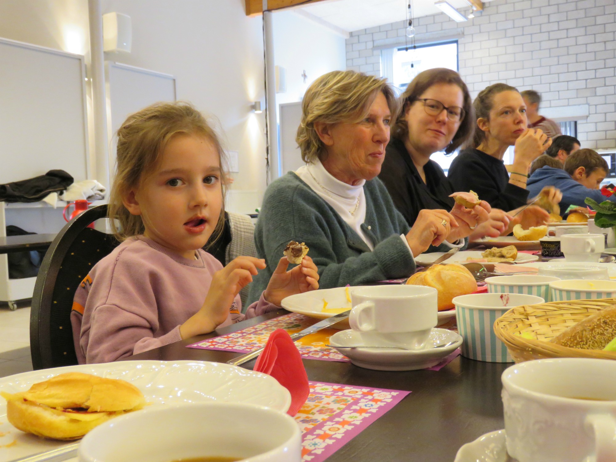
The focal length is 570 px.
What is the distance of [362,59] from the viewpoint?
10.8 m

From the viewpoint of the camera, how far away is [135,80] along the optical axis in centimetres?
626

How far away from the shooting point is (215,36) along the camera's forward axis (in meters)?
7.76

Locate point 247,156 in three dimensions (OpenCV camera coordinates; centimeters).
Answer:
(-89, -110, 842)

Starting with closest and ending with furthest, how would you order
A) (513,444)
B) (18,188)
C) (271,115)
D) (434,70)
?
(513,444), (434,70), (18,188), (271,115)

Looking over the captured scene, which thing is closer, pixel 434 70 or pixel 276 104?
pixel 434 70

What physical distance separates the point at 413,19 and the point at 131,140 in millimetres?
9791

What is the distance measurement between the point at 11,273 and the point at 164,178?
4307 millimetres

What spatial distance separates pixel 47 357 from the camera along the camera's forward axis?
118 centimetres

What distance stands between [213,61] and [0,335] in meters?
4.98

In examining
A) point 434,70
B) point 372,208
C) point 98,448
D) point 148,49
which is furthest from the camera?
point 148,49

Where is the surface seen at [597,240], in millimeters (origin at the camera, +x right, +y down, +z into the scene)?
(753, 25, 1487)

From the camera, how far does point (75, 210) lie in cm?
354

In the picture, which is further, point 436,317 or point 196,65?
point 196,65

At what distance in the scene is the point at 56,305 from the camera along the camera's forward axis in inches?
47.5

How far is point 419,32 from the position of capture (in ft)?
33.2

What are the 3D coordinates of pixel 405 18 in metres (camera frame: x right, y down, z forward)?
(1.74, -3.79, 10.15)

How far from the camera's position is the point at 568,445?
33cm

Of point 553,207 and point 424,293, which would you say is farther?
point 553,207

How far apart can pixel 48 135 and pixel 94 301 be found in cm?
491

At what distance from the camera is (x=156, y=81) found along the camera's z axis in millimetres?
6586

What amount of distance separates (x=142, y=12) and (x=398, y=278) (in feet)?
20.0

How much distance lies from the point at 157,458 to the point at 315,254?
134cm
